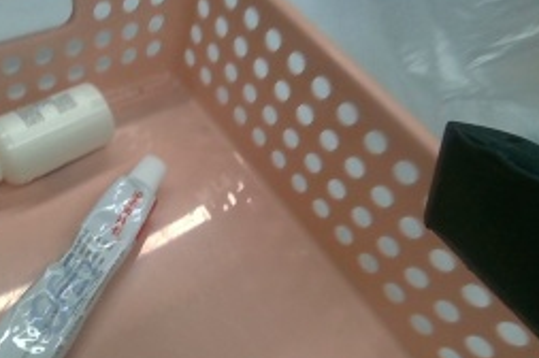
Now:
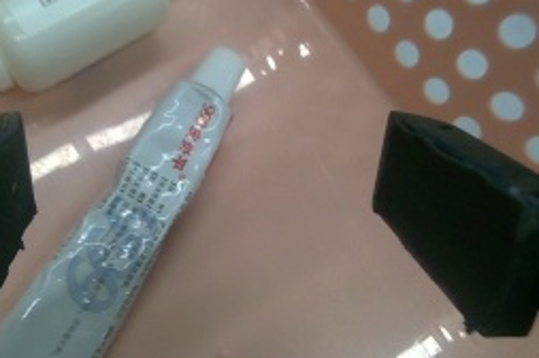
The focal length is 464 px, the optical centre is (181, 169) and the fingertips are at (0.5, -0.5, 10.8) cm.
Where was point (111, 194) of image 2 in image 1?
[67, 252]
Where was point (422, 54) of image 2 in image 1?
[286, 157]
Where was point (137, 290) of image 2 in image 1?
[83, 319]
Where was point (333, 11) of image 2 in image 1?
[232, 133]
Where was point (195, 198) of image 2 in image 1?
[129, 256]
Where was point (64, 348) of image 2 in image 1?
out of view
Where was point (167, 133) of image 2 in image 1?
[109, 211]
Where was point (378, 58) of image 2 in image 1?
[263, 164]
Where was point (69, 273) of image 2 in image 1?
[32, 307]
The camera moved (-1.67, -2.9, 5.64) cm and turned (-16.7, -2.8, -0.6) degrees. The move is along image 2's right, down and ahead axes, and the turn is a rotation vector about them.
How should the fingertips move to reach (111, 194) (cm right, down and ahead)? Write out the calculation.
Match in image 1: (67, 252)
Lens distortion: small
Corrected for the turn = (67, 252) rotated by (16.7, 2.8, 0.6) degrees = (92, 114)
Disparity in y = 114 - 194 = -80 px
Pixels from centre = 114 - 169 = -55 px
Depth = (focal length * move down - pixels from centre * move ahead) / disparity = (464 * (-2.9) - (-55) * 5.64) / (-80) = (-1345.6 - (-310.2)) / (-80) = -1035.4 / (-80) = 12.9 cm
Right of the camera = (x - centre x) * depth / focal length = (111 - 181) * 12.9 / 464 = -1.9 cm
Down from the camera = (y - centre y) * depth / focal length = (194 - 169) * 12.9 / 464 = 0.7 cm
From the fingertips = (right, down, depth) - fingertips = (-1.9, 0.7, 12.9) - (0.5, -0.5, 10.8) = (-2.4, 1.2, 2.1) cm
If I closed now, would that point be between the fingertips? no
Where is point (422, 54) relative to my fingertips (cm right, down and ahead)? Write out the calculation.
Match in image 1: (286, 157)
Lens distortion: small
Corrected for the turn = (286, 157) rotated by (16.7, 2.8, 0.6) degrees = (317, 17)
Disparity in x = 317 - 422 = -105 px
Pixels from centre = 317 - 181 = 136 px
Depth = (focal length * move right - pixels from centre * move ahead) / disparity = (464 * (-1.67) - 136 * 5.64) / (-105) = (-774.88 - 767.04) / (-105) = -1541.92 / (-105) = 14.7 cm
Right of the camera = (x - centre x) * depth / focal length = (422 - 181) * 14.7 / 464 = 7.6 cm
Down from the camera = (y - centre y) * depth / focal length = (54 - 169) * 14.7 / 464 = -3.6 cm
From the fingertips = (right, down, depth) - fingertips = (7.6, -3.6, 14.7) - (0.5, -0.5, 10.8) = (7.1, -3.1, 3.9) cm
If I closed now, would that point be between the fingertips? no
